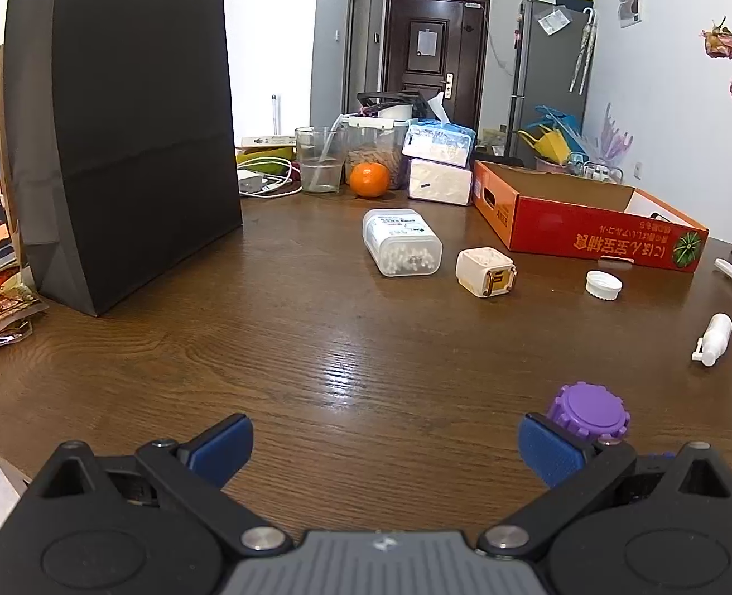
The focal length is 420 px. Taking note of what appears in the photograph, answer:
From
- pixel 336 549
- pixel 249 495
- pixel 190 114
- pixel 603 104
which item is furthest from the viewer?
pixel 603 104

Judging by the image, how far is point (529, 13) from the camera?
7.928 feet

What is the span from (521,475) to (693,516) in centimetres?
16.8

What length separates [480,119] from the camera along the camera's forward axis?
4.412m

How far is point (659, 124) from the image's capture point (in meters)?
1.486

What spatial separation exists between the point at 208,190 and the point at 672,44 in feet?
6.768

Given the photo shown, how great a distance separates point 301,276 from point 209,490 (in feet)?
1.122

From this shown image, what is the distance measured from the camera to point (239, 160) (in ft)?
2.419

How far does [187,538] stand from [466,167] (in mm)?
648

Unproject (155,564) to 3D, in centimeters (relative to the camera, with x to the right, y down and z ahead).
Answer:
(-3.2, 3.9, 4.7)

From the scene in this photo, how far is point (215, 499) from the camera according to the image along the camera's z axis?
0.069 meters

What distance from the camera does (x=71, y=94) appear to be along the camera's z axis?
24.7cm

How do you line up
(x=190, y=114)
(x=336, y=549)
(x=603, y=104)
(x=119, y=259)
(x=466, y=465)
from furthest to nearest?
(x=603, y=104) → (x=190, y=114) → (x=119, y=259) → (x=466, y=465) → (x=336, y=549)

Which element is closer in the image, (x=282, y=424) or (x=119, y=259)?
(x=282, y=424)

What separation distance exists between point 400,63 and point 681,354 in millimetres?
4889

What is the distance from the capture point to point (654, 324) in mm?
352

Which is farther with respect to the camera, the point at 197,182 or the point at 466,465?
the point at 197,182

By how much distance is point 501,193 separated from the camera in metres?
0.510

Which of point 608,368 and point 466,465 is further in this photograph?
point 608,368

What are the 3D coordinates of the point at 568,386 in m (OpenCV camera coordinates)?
(0.133, 0.058, 0.246)

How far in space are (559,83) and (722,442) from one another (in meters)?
3.206

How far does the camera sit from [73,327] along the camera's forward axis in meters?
0.311

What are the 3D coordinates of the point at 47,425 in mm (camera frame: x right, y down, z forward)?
(-216, 82, 210)
